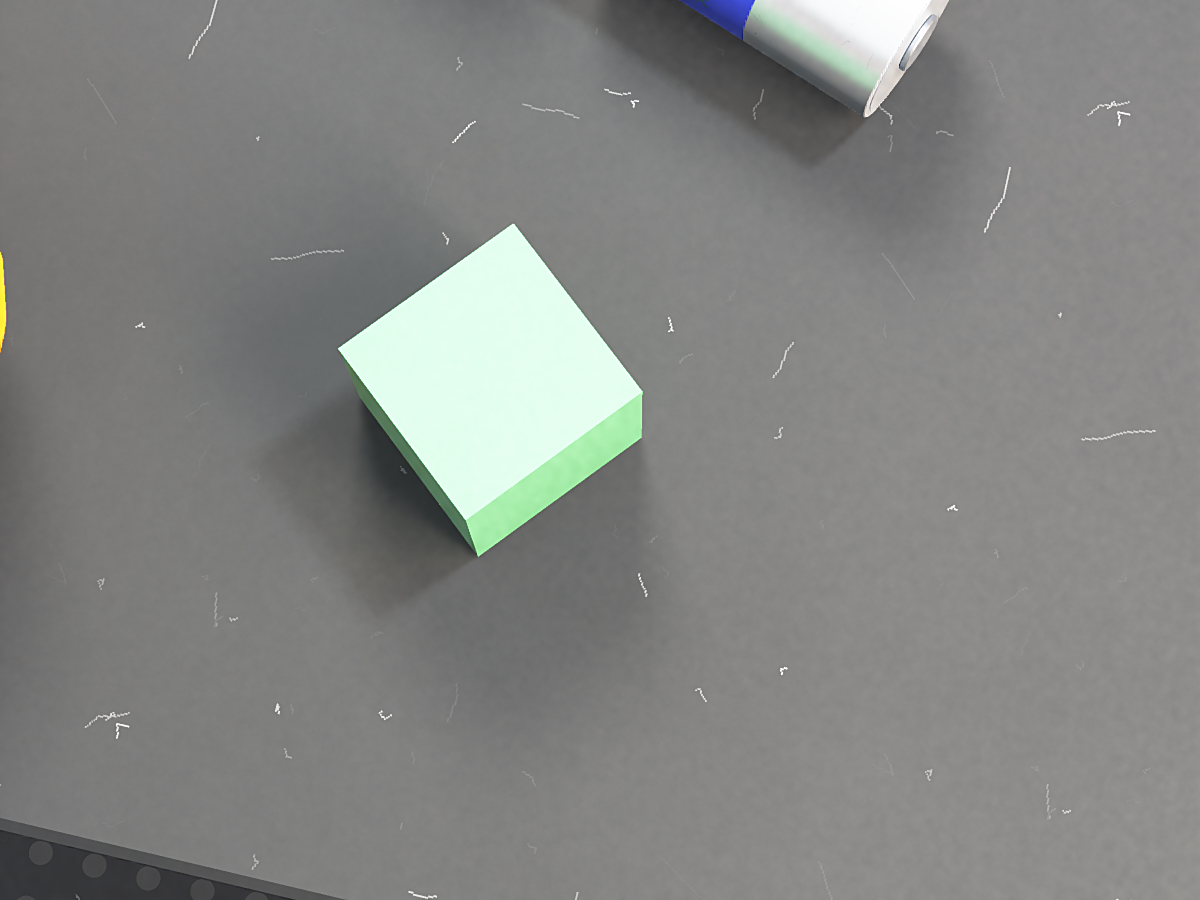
Prompt: Are the camera and the surface at (535, 389) separated by more than 330 mm?
Response: yep

Prompt: Is distance camera to the surface at (621, 27) smaller than 300 mm?
Response: nope

Prompt: Give me the depth of the cube @ (495, 389).
Response: approx. 453 mm

